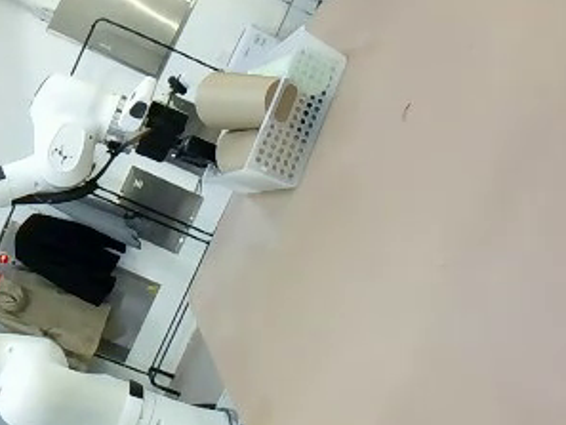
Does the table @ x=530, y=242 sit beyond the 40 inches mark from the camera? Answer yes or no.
No
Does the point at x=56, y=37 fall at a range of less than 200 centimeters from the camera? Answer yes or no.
No
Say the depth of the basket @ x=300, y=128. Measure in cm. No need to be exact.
89 centimeters
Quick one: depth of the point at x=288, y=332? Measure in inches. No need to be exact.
28 inches
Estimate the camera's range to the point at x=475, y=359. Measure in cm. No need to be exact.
40 centimeters
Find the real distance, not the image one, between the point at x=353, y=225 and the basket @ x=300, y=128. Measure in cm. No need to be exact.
26 centimeters
